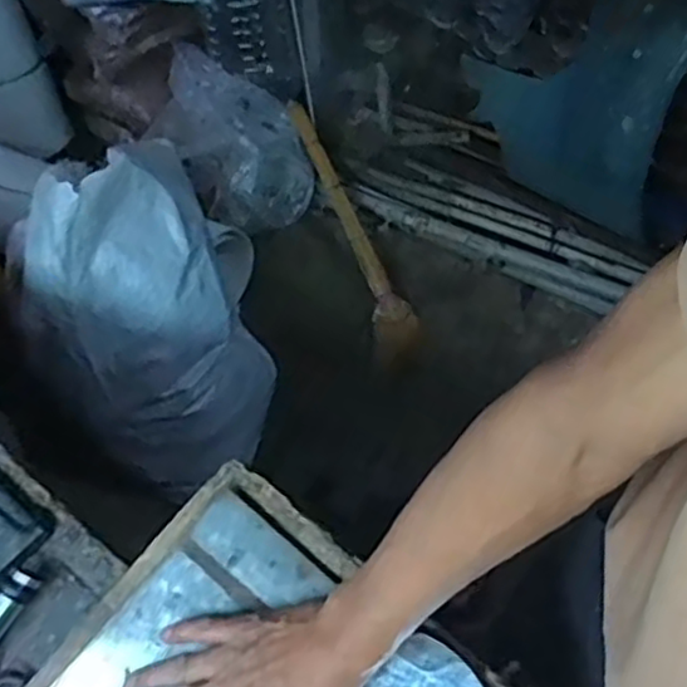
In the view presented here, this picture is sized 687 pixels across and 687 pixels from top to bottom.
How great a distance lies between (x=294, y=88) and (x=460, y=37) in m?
0.43

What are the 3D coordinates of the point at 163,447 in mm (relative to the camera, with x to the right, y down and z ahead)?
(-308, 177, 1515)

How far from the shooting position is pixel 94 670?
2.020 ft

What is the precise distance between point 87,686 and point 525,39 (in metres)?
1.34

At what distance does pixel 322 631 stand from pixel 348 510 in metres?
1.10

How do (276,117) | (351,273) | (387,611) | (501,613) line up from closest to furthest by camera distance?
(387,611)
(501,613)
(276,117)
(351,273)

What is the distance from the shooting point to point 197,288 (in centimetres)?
136.7

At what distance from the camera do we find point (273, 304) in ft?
6.29

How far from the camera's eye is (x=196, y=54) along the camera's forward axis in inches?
68.69

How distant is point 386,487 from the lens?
1588 millimetres

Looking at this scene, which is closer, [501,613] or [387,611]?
[387,611]

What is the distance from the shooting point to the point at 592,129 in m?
1.38

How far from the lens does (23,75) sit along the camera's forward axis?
196.4 cm

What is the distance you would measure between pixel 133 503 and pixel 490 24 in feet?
3.94

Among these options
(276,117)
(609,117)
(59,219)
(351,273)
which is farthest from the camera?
(351,273)

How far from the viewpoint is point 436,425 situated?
161.5cm

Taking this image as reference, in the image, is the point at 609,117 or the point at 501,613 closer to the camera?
the point at 501,613

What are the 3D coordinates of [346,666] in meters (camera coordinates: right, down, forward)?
(0.009, 0.204, 0.528)

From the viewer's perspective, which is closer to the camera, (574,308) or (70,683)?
(70,683)

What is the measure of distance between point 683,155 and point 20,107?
1627 millimetres

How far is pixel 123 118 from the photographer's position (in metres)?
1.93

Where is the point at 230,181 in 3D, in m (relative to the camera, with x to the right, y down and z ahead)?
(-0.234, -0.364, 1.687)

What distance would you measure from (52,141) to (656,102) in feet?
5.15
